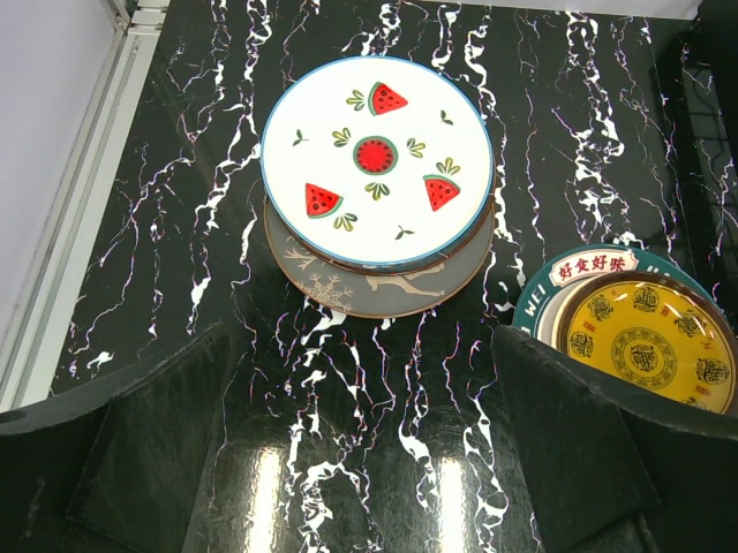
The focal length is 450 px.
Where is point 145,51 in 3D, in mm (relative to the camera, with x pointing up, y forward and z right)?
(277, 536, -271)

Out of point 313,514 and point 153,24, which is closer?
point 313,514

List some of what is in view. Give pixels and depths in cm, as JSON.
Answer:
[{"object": "teal-rimmed plate", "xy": [540, 302], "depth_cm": 40.6}, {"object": "brown plate", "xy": [369, 288], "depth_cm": 39.9}, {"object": "white plate", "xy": [377, 156], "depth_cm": 41.1}]

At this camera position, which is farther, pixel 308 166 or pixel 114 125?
pixel 114 125

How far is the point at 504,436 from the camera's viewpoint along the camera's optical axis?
381 millimetres

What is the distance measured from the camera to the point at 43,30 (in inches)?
18.18

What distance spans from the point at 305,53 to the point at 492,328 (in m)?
0.381

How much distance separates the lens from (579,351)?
0.389 meters

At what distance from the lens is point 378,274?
0.390 meters

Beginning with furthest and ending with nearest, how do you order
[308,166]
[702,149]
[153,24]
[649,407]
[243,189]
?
[153,24] > [702,149] > [243,189] > [308,166] > [649,407]

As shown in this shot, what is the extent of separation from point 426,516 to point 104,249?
38.0cm

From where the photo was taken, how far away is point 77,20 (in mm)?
509

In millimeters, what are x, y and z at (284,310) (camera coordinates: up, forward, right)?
(-27, 414, -79)

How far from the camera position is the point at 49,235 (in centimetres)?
45.9

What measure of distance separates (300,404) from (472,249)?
0.204 meters

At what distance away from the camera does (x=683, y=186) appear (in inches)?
18.60

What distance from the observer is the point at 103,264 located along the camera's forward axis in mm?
425

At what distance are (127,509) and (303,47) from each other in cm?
54.6
